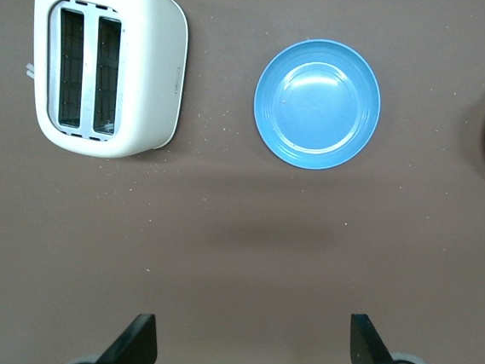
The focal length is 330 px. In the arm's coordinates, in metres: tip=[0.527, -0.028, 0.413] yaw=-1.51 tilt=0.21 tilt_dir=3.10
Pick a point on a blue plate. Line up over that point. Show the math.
Blue plate: pixel (317, 99)
Where the gripper would land: (274, 160)
Offset right in the picture ≈ 0.070 m
Offset up in the picture ≈ 0.100 m
Picture right, in the arm's axes = (cos(yaw), sin(yaw)) = (cos(-1.51), sin(-1.51)) = (0.061, -0.998)
Picture up, in the arm's axes = (-sin(yaw), cos(yaw)) = (0.998, 0.061)
Move = offset right × picture right + offset up × picture up = 0.070 × (0.061, -0.998) + 0.100 × (0.998, 0.061) = (0.104, -0.064) m
Target = tip + move = (0.527, -0.028) + (0.104, -0.064) = (0.631, -0.092) m
Length of the move = √(0.104² + (-0.064)²) = 0.122 m
Already lined up (within 0.02 m)? 0.122 ≥ 0.02, so no
